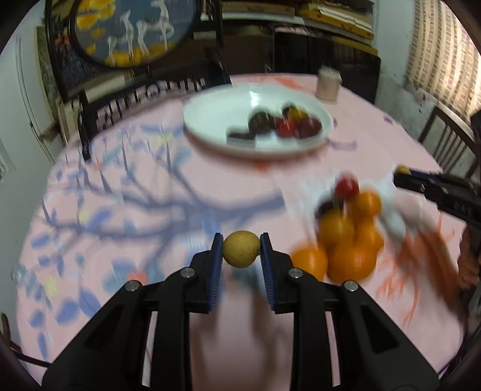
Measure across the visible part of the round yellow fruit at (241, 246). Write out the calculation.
True span ≈ 2.4 cm
Opposite edges: (241, 230), (241, 268)
Span in the image = 268 − 230 = 38 px
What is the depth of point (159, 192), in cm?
21.1
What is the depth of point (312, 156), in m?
0.26
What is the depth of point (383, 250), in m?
0.15
